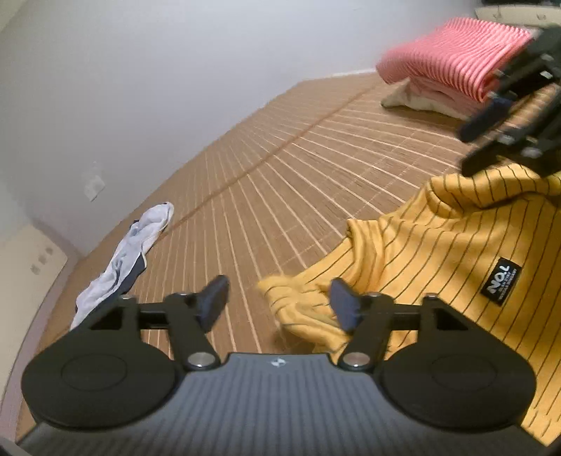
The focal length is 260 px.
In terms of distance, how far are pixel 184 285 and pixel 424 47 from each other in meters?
0.561

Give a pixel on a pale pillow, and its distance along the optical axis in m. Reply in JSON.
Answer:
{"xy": [402, 100], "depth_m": 0.459}

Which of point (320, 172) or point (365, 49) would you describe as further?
point (365, 49)

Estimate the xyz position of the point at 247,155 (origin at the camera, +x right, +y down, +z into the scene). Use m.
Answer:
(-0.098, -0.207, 0.776)

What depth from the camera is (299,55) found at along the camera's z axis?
1.403 meters

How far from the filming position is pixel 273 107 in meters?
1.191

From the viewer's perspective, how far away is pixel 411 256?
0.195 m

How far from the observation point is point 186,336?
7.1 centimetres

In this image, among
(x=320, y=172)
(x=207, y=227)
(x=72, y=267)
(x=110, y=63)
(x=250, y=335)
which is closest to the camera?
(x=250, y=335)

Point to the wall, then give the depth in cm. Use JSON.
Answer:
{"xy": [158, 71], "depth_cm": 121.6}

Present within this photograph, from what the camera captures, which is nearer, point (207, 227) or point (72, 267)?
point (207, 227)

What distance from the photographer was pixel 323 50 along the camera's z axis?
142.2cm

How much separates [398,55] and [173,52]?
4.398ft

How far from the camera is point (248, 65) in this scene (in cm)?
135.1

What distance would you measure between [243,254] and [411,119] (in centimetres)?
36.9

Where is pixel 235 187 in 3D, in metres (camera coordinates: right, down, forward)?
(-0.104, -0.086, 0.616)

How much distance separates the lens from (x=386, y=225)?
0.761ft

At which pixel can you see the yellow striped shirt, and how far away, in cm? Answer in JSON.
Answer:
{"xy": [438, 252], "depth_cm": 18.4}

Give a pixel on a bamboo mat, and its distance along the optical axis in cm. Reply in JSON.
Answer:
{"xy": [316, 168], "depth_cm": 46.3}

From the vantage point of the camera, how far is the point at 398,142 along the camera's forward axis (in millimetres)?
374

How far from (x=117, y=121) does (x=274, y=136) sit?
1.114 meters

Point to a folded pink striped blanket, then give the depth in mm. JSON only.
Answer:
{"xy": [456, 59], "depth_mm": 250}
